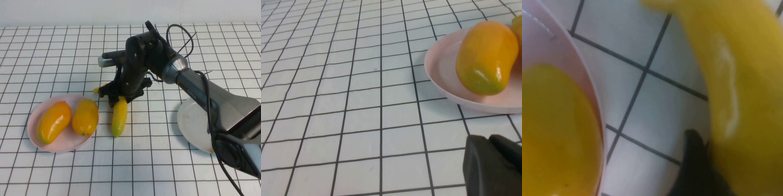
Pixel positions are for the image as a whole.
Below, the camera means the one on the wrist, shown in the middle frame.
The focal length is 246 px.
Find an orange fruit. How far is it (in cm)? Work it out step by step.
Position in the image: (487, 57)
Edges: (460, 48), (512, 67)
Span in pixels = √((512 - 460)² + (67 - 48)²) = 55 px
Real span ≈ 6.1 cm
Distance = focal length × real span / span in pixels = 246 × 6.1 / 55 = 27.3 cm
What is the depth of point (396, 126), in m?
0.287
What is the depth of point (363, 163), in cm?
25.6
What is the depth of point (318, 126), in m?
0.310
